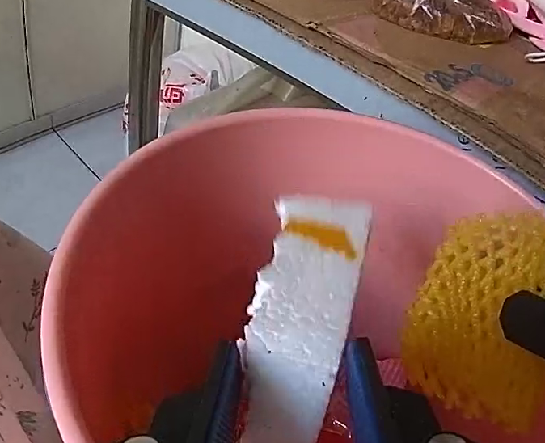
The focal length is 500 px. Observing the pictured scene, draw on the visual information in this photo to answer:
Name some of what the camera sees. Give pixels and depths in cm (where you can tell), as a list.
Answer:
- pink basin (107, 264): 16.7 cm
- yellow foam net (471, 321)

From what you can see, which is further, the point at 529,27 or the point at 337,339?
the point at 529,27

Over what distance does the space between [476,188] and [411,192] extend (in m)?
0.035

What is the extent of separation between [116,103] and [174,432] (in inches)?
43.28

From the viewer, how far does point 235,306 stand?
278 millimetres

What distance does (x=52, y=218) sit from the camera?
0.844m

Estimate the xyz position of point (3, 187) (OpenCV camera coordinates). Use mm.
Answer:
(-528, -67, 876)

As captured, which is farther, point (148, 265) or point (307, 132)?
point (307, 132)

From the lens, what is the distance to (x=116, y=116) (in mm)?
1080

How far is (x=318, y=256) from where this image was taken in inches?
5.31

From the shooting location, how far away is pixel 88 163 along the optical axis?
962 millimetres

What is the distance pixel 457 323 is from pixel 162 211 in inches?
4.81

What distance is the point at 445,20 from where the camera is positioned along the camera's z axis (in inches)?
13.51

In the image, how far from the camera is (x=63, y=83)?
3.105ft

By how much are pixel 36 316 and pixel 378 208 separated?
8.61 inches

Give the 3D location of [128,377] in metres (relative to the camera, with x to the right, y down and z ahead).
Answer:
(-0.055, 0.058, 0.177)

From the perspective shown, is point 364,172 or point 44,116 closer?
point 364,172

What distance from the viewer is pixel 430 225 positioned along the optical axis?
0.833ft
